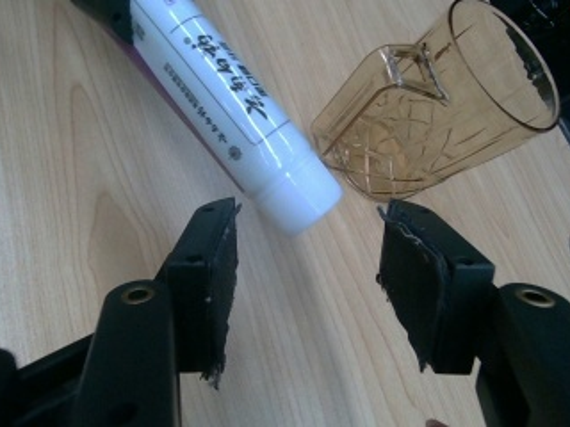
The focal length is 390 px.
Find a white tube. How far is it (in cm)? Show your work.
Pixel: (255, 141)
Edges: (198, 132), (258, 82)
Apparent span = √((258 − 198)² + (132 − 82)²) = 78 px
Real span ≈ 2.6 cm
Depth = focal length × real span ÷ apparent span = 390 × 2.6 ÷ 78 = 13.0 cm
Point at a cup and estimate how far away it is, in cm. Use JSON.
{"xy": [440, 102], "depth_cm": 17.6}
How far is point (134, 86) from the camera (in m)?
0.203
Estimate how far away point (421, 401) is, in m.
0.214
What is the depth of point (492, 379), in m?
0.068
